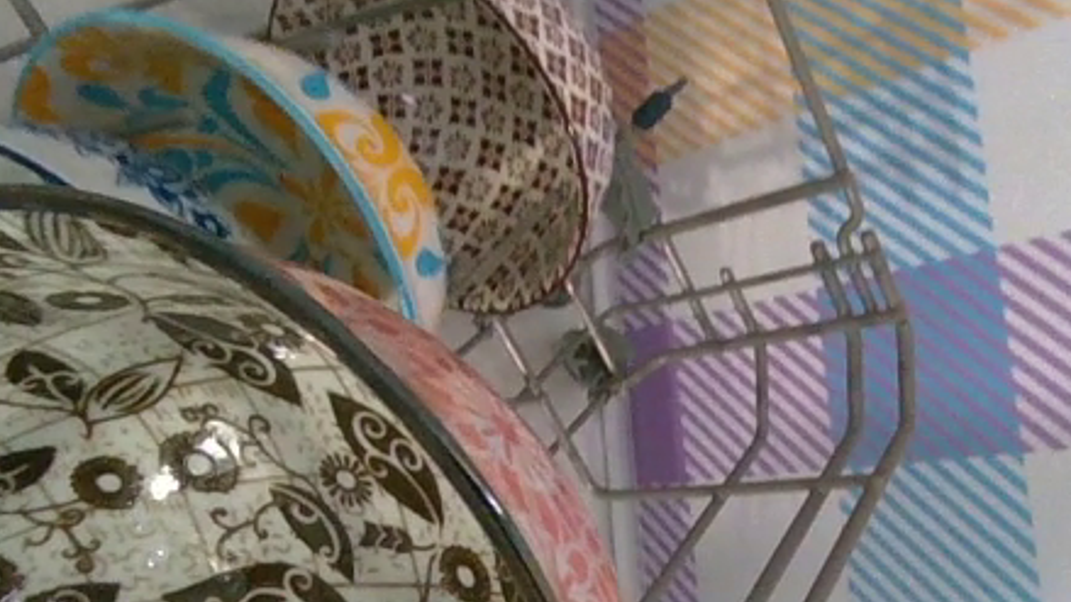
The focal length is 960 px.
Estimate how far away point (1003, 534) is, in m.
0.40
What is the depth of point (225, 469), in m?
0.14
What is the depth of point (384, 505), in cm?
13.2
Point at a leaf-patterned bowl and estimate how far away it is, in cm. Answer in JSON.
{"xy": [174, 571], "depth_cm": 14.2}
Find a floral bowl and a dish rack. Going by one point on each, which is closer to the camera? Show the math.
Floral bowl: pixel (311, 135), depth ~ 19.1 cm
Dish rack: pixel (576, 378), depth ~ 43.9 cm
Comparison: 19.1 < 43.9
Closer to the camera: floral bowl
